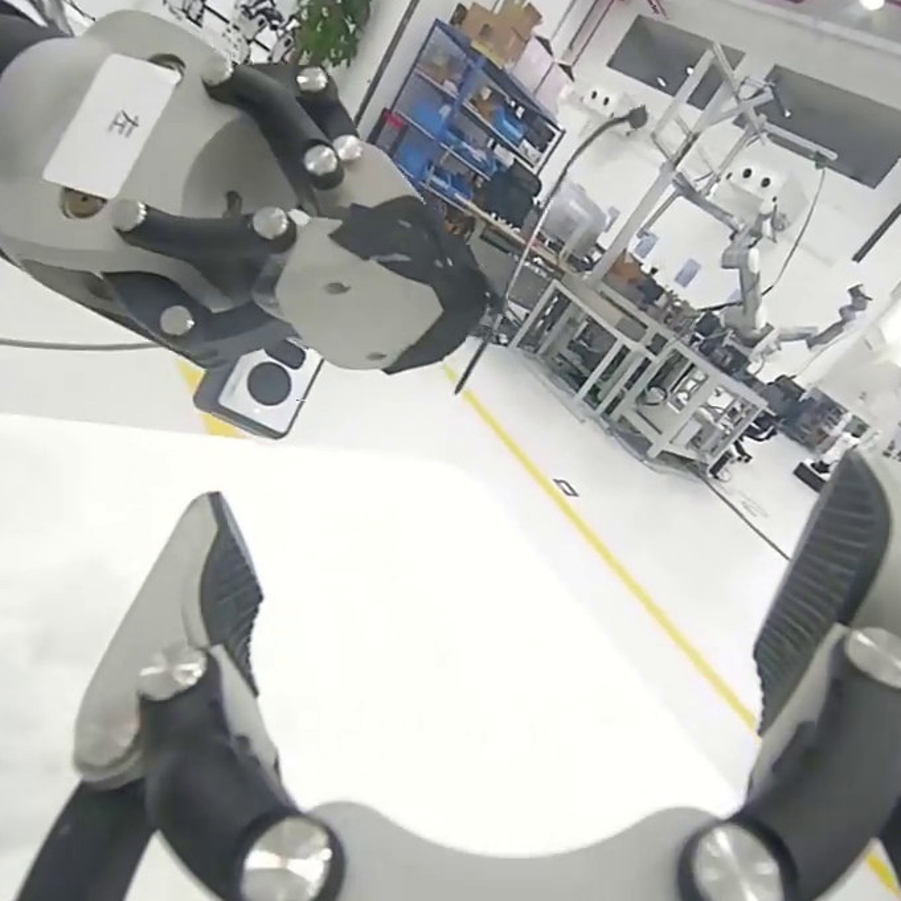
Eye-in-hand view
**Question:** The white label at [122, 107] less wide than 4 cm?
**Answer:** yes

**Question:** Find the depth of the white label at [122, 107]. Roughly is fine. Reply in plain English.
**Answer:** Approximately 15 cm.

